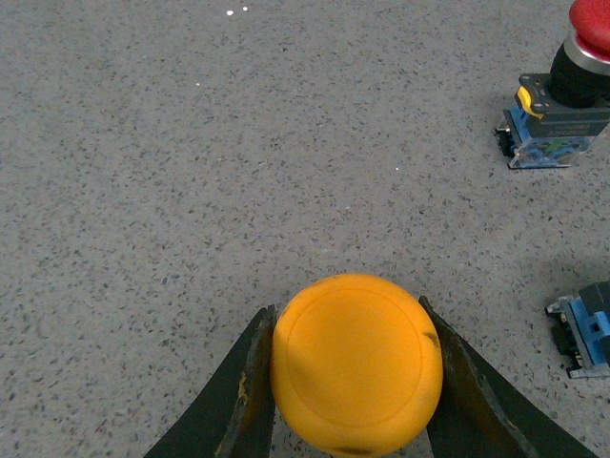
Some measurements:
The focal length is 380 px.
Q: How far would I have to move to get from pixel (x=396, y=143) to pixel (x=387, y=404) in a straight line (cm)?
A: Straight line: 16.4 cm.
Q: Quick one: depth of pixel (x=396, y=143) (cm)?
A: Close to 21.1 cm.
Q: Based on this photo, what's the distance between pixel (x=485, y=72) and pixel (x=183, y=122) (cm)?
A: Looks like 19.0 cm.
Q: Pixel (x=311, y=79) to pixel (x=538, y=281), how far (cm)?
A: Just about 17.1 cm.
Q: Out of pixel (x=183, y=122) and pixel (x=387, y=404), which is closer in?
A: Pixel (x=387, y=404) is closer to the camera.
Q: Depth reading at pixel (x=204, y=362) (cm)?
A: The camera is 15.5 cm from pixel (x=204, y=362).
